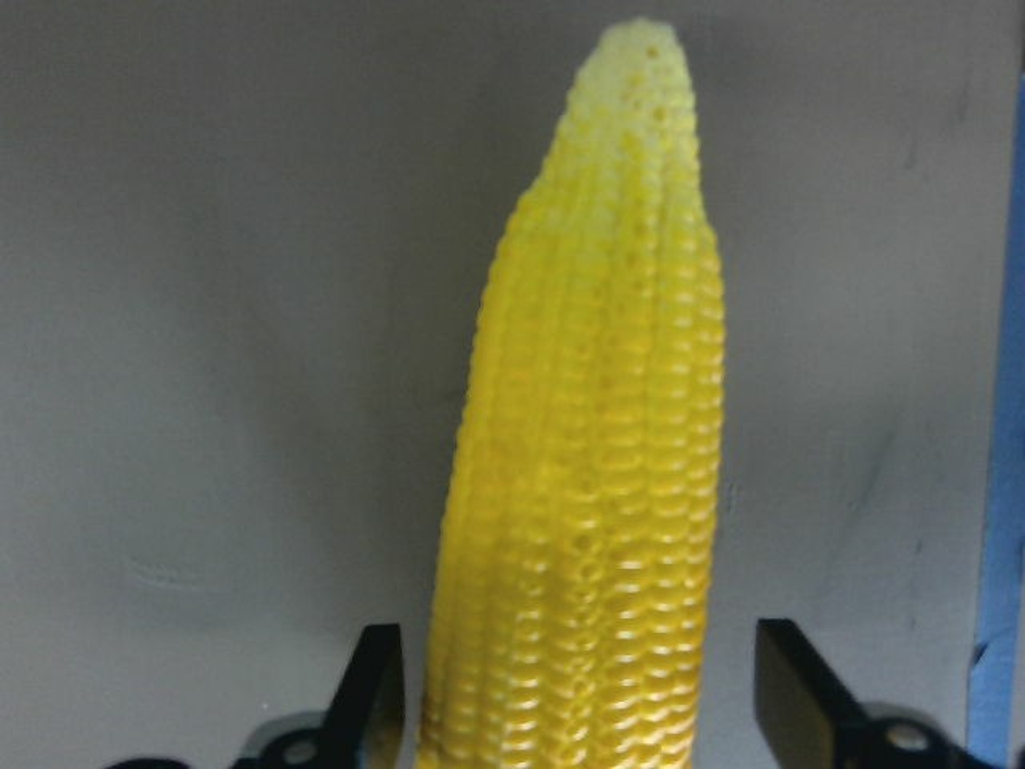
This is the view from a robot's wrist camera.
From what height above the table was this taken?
The camera is at 14.9 cm.
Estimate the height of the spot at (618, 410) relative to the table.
It's 3.9 cm up.
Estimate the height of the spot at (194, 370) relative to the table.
Its height is 0.0 cm.
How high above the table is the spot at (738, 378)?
Its height is 0.0 cm.
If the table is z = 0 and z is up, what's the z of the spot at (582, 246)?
It's 3.3 cm up.
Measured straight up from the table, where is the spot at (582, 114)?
It's 2.6 cm up.
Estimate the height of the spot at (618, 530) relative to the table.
It's 4.2 cm up.
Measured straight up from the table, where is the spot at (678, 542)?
It's 4.0 cm up.
